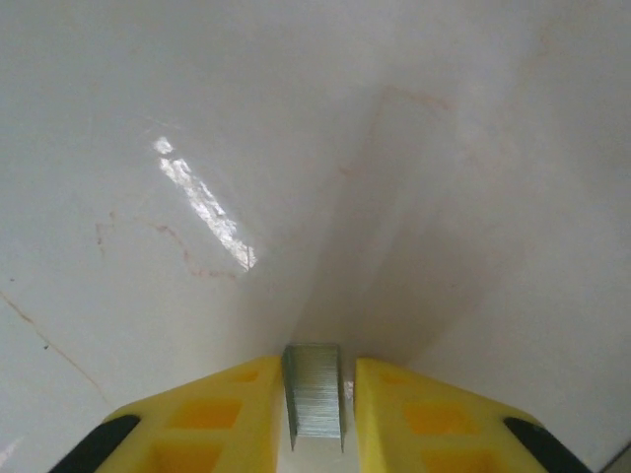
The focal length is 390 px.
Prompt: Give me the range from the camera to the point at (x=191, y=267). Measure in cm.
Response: 9.2 cm from the camera.

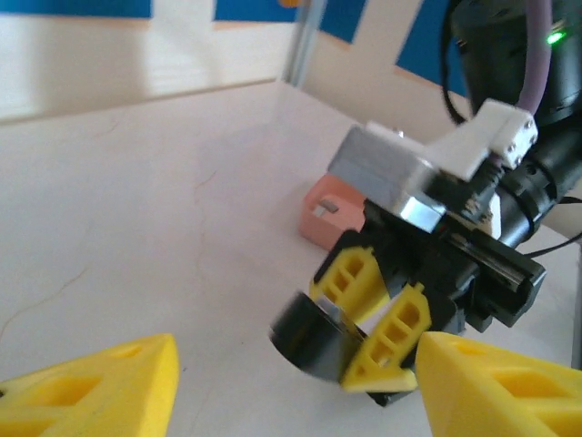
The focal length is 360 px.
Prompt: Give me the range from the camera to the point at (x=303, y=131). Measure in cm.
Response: 68.5 cm from the camera.

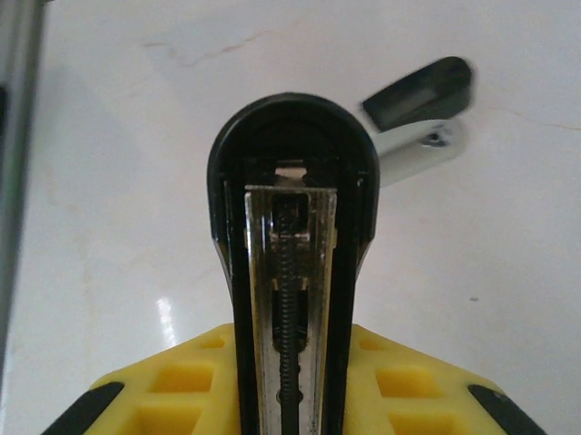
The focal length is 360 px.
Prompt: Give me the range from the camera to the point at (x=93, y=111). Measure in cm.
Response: 32.4 cm from the camera.

